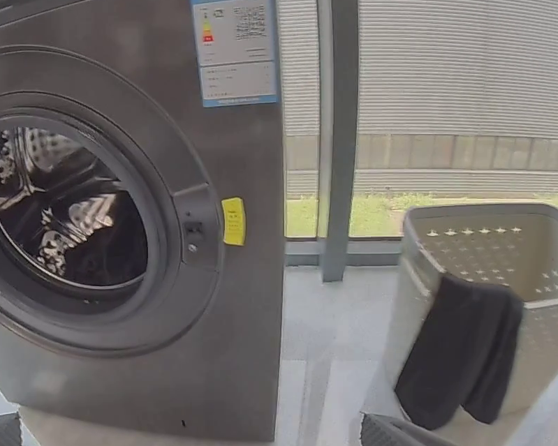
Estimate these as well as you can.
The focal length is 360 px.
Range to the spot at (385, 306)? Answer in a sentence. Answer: The depth of the spot at (385, 306) is 972 mm.
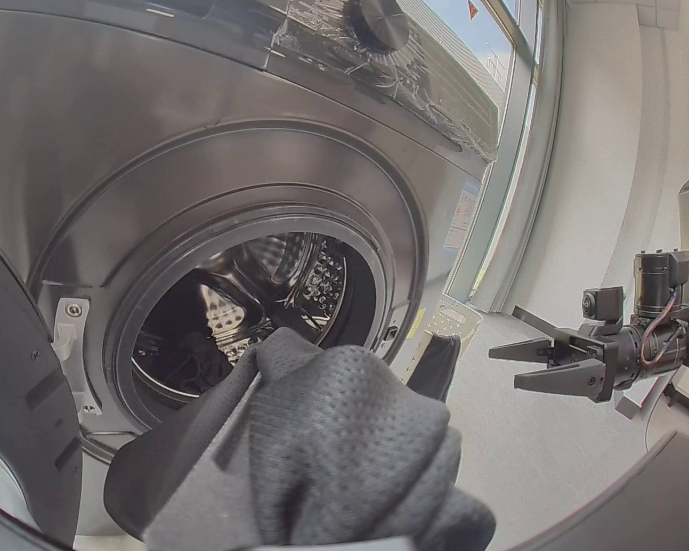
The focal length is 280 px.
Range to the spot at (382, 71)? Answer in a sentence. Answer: The depth of the spot at (382, 71) is 190 mm.
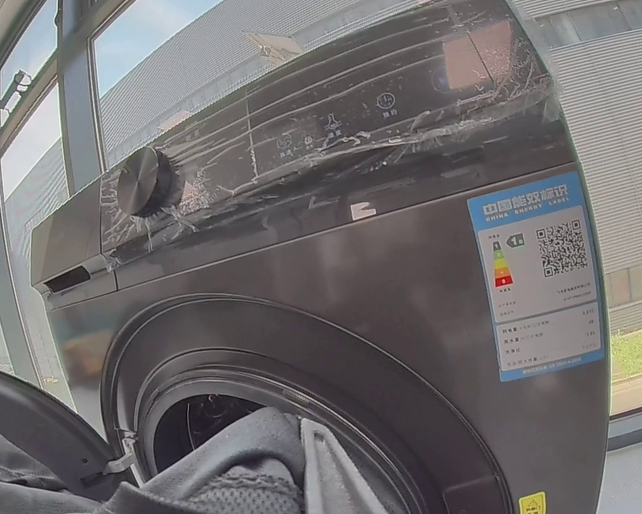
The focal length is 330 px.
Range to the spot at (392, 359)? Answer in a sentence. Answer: The depth of the spot at (392, 359) is 203 mm.
